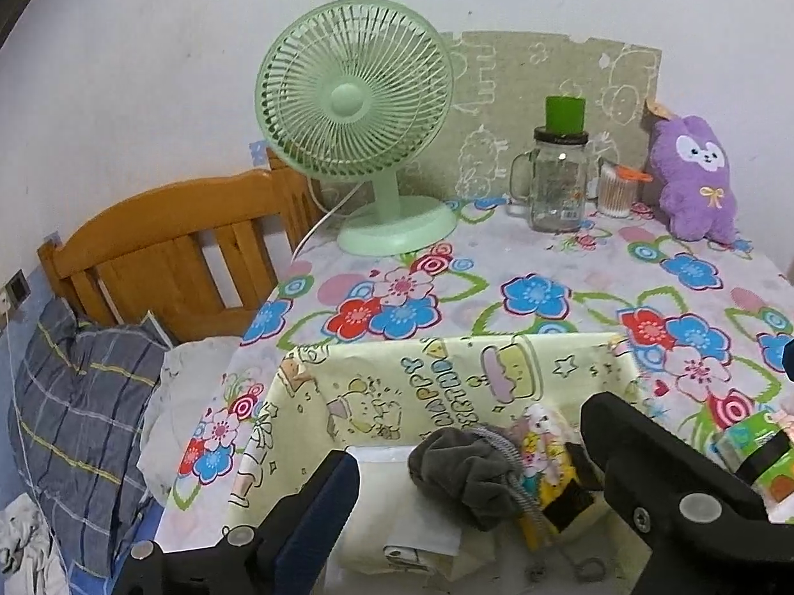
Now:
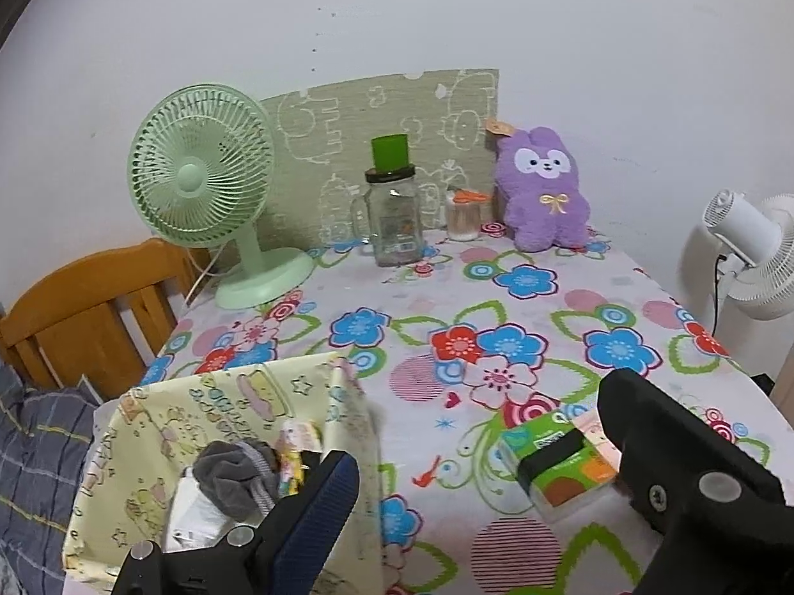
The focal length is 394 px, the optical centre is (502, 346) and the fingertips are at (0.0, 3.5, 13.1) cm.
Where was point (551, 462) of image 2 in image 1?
[770, 460]
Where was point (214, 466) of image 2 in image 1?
[460, 462]
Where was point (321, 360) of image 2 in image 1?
[598, 340]
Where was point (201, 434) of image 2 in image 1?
[395, 411]
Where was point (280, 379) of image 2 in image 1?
[541, 357]
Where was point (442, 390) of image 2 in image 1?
[648, 376]
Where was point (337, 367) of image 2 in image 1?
[626, 353]
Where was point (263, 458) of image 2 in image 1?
[517, 451]
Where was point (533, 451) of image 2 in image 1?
[756, 449]
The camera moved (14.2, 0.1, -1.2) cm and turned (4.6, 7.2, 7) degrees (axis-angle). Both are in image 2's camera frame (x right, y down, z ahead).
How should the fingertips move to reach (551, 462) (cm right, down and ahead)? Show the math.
Match in image 1: (770, 460)
Lens distortion: too large to triangulate
Estimated depth ≈ 25.8 cm
Right of the camera ≈ 3.3 cm
Down from the camera ≈ 7.8 cm
Offset = (right, down, depth) − fingertips = (3.3, 7.8, 25.8) − (0.0, 3.5, 13.1) = (3.3, 4.3, 12.7) cm
Between the fingers? no
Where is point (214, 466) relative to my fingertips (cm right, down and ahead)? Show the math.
Match in image 1: (460, 462)
Lens distortion: too large to triangulate
Estimated depth ≈ 18.7 cm
Right of the camera ≈ -17.8 cm
Down from the camera ≈ 7.4 cm
Offset = (right, down, depth) − fingertips = (-17.8, 7.4, 18.7) − (0.0, 3.5, 13.1) = (-17.8, 3.9, 5.6) cm
Between the fingers? no
